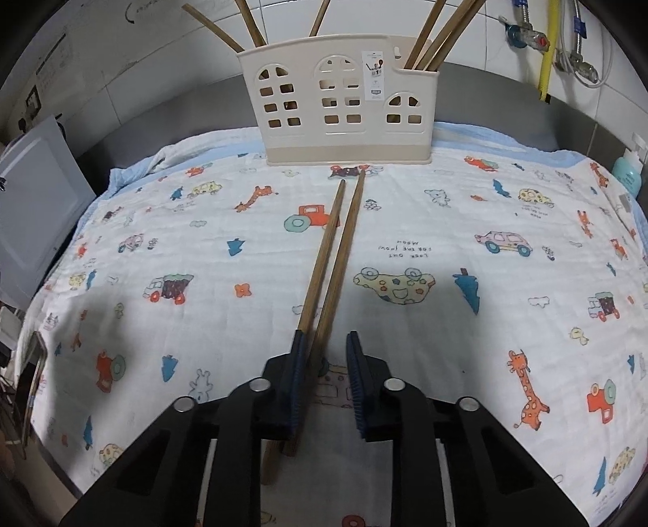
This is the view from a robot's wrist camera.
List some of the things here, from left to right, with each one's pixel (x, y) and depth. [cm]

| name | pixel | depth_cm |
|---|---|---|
| wooden chopstick | [269, 465] | 9.8 |
| wooden chopstick | [322, 335] | 13.8 |
| beige plastic basket | [323, 99] | 19.6 |

